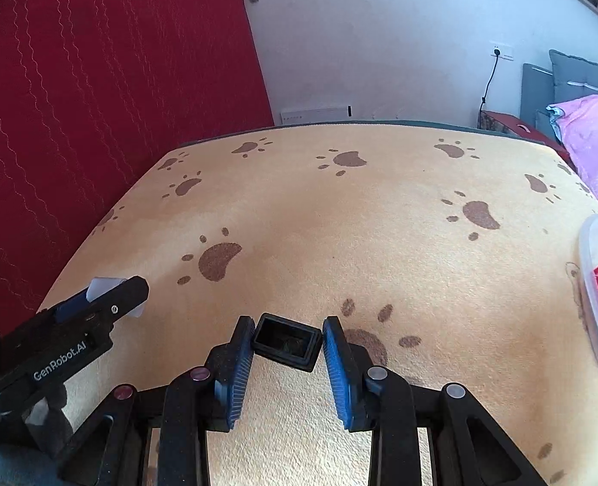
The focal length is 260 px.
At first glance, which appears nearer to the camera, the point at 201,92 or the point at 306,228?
the point at 306,228

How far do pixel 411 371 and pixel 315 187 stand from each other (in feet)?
0.665

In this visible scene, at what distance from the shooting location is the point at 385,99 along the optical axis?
1.274m

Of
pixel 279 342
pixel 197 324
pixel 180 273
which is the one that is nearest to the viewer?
pixel 279 342

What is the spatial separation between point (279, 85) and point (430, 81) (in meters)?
0.853

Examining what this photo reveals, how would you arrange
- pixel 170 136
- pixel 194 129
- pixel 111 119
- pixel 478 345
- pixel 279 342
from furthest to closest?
1. pixel 194 129
2. pixel 170 136
3. pixel 111 119
4. pixel 478 345
5. pixel 279 342

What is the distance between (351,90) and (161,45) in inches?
42.96

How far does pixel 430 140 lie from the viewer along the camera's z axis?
32.9 cm

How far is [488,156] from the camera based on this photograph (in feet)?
0.932

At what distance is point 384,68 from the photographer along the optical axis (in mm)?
1152

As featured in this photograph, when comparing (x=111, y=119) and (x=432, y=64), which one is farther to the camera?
(x=432, y=64)

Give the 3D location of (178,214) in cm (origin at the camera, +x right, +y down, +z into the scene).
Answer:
(-14.4, -3.5, 29.2)

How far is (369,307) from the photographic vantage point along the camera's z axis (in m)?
0.167

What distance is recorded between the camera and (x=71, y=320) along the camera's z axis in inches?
3.44

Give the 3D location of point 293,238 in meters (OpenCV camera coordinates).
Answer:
(-0.005, -0.004, 0.225)

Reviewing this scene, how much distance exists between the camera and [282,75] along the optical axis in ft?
4.201

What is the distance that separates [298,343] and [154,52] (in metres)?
0.718

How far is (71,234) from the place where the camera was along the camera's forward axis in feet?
0.982

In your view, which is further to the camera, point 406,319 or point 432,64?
point 432,64

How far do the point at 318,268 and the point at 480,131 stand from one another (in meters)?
0.411

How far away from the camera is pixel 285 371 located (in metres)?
0.145

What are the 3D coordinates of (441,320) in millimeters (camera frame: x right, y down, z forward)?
(93, 49, 149)

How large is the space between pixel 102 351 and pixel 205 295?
4.06 inches
